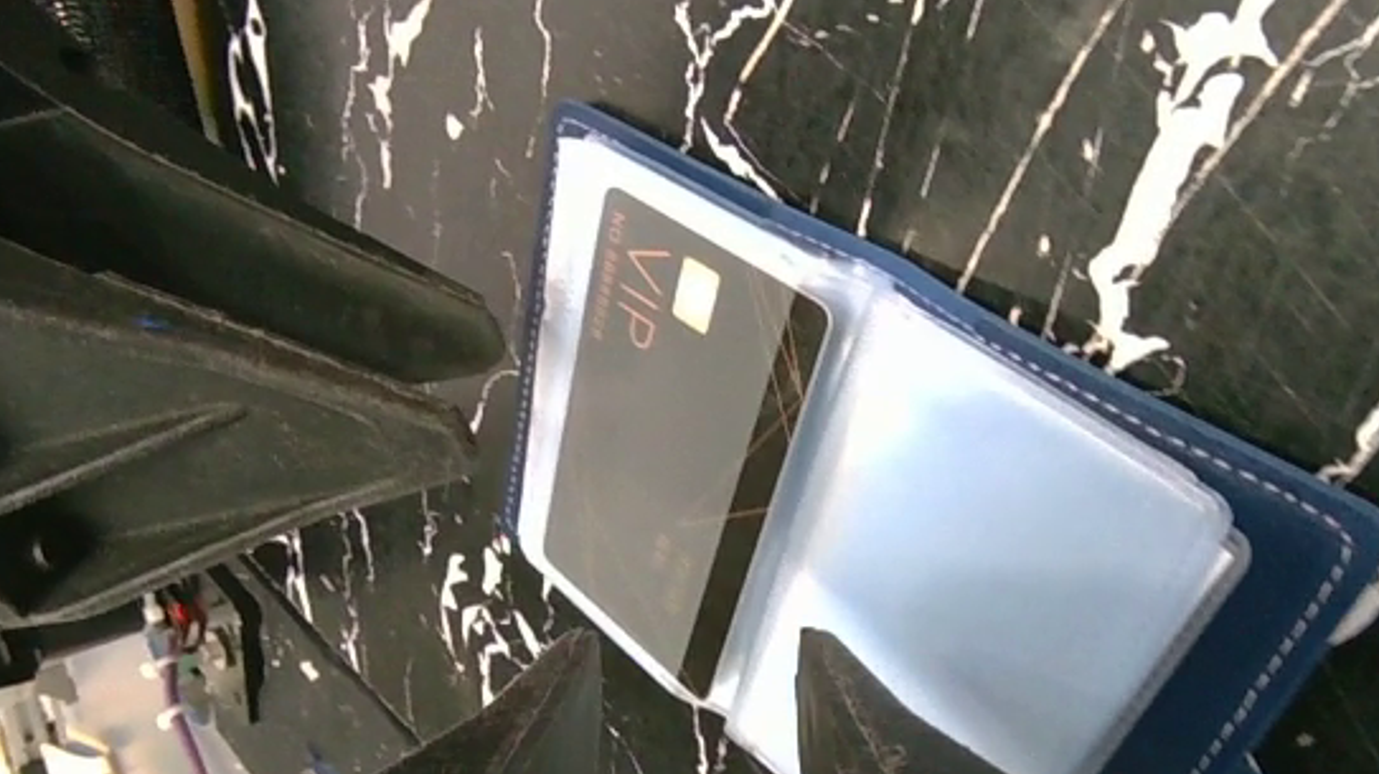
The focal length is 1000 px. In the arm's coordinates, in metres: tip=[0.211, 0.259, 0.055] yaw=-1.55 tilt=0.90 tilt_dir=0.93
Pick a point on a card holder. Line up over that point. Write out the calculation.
Card holder: pixel (783, 437)
Where the gripper would land: (830, 592)
Offset right in the image ≈ -0.009 m
Offset up in the image ≈ 0.025 m
Image right, in the arm's axes = (cos(yaw), sin(yaw)) = (cos(-1.55), sin(-1.55)) = (0.021, -1.000)
Image up, in the arm's axes = (-sin(yaw), cos(yaw)) = (1.000, 0.021)
Move = offset right * image right + offset up * image up = -0.009 * (0.021, -1.000) + 0.025 * (1.000, 0.021) = (0.025, 0.010) m
Goal = tip + move = (0.211, 0.259) + (0.025, 0.010) = (0.236, 0.269) m
Length of the move = sqrt(0.025^2 + 0.010^2) = 0.027 m
Lined up before the move (within 0.02 m)? 0.027 >= 0.02, so no
